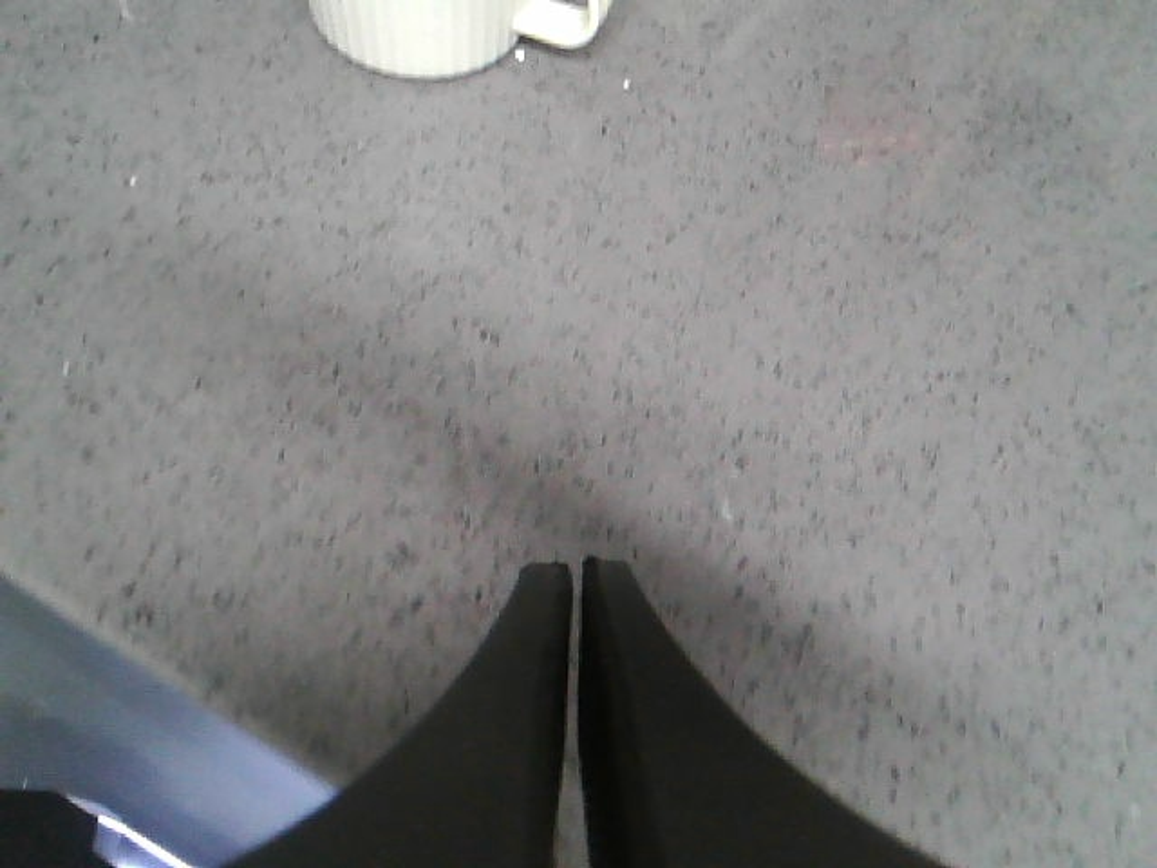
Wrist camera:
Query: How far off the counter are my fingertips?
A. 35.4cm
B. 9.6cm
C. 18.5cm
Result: B. 9.6cm
